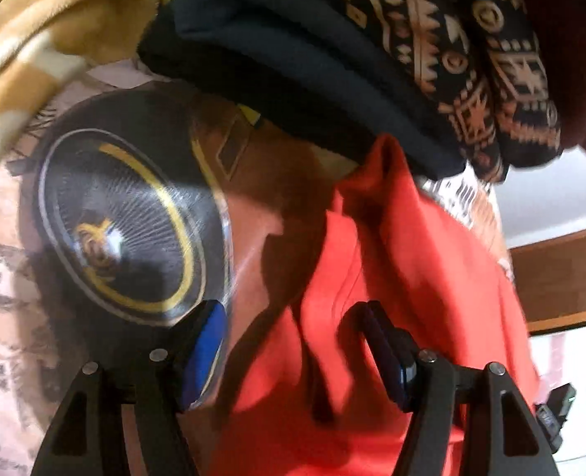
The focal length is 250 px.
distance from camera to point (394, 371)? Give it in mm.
73

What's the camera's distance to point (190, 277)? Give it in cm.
11.3

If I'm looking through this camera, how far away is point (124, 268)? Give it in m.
0.096

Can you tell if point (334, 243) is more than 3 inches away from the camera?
Yes.

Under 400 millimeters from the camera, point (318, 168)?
Yes.

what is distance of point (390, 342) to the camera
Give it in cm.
8.2

